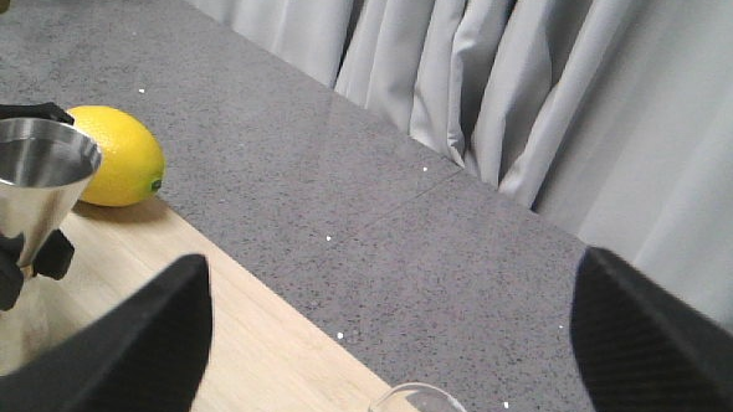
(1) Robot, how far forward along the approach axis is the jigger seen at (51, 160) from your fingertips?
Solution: Something like 0.146 m.
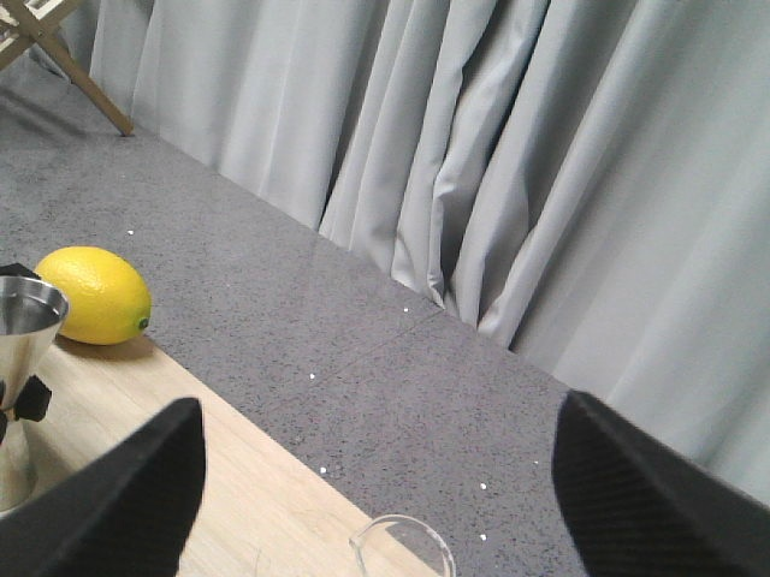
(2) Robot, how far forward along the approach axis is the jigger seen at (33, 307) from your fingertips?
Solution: Something like 0.163 m.
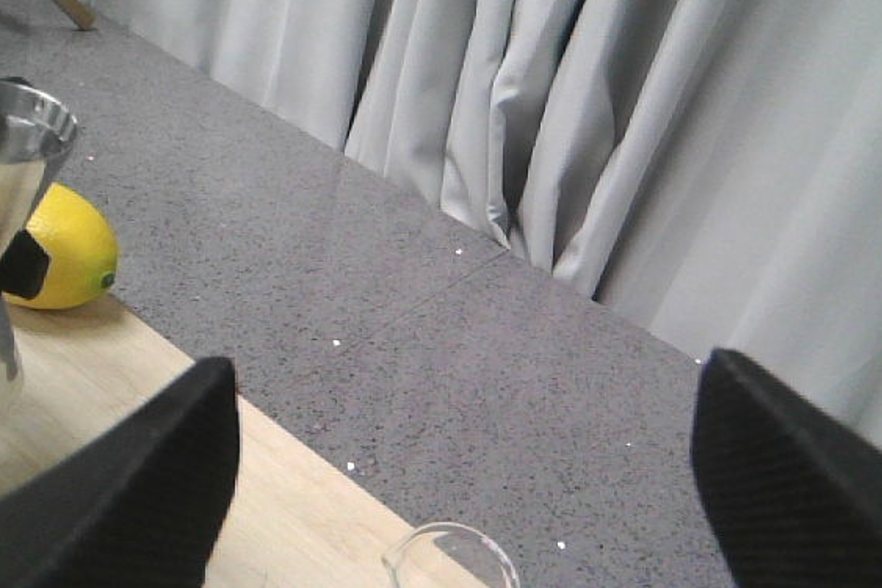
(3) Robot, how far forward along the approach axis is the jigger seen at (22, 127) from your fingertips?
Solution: Something like 0.143 m.
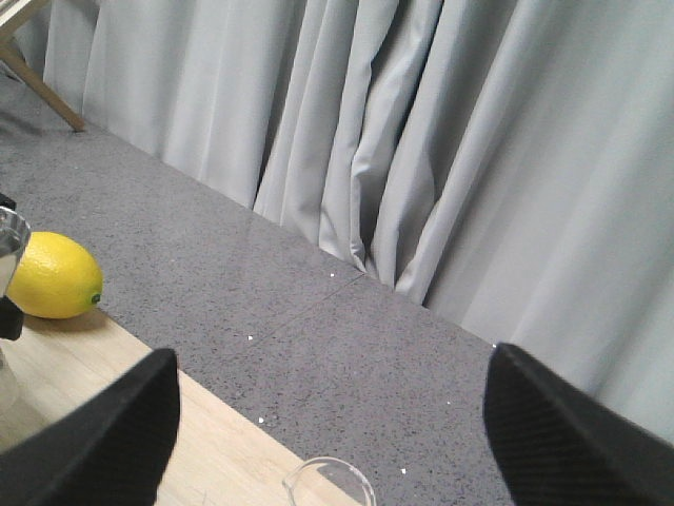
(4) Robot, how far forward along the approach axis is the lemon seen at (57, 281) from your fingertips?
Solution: Something like 0.260 m.
